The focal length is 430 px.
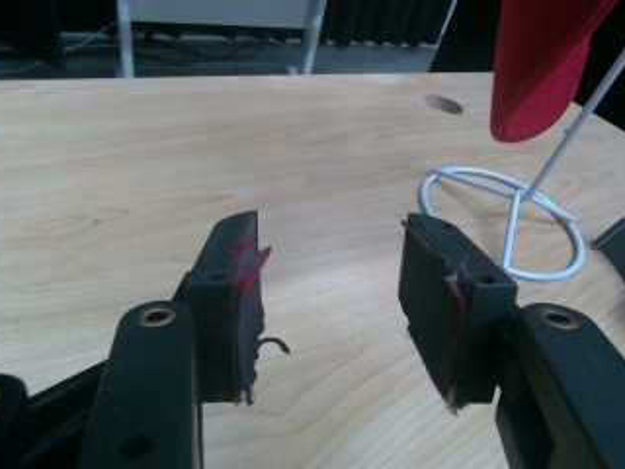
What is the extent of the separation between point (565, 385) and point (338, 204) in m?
0.274

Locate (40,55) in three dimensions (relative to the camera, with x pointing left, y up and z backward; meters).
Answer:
(0.902, 0.592, -1.353)

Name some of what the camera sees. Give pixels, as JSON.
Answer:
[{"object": "cap", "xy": [541, 59]}]

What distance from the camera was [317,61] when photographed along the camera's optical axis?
7.309 ft

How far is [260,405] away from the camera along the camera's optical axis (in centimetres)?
19.9

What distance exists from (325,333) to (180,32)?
6.900 ft

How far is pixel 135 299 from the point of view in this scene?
0.742 feet

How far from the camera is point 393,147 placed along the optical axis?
414mm

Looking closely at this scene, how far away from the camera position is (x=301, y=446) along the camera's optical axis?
190mm

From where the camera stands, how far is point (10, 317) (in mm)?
203

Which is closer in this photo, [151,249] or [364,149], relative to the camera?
[151,249]

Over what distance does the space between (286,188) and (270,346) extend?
0.467ft

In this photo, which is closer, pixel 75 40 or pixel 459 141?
pixel 459 141

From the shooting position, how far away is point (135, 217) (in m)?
0.271

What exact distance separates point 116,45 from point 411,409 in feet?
6.687

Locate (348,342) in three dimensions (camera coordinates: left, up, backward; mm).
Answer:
(-20, -60, -237)

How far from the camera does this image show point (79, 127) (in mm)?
329

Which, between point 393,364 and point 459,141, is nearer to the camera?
point 393,364
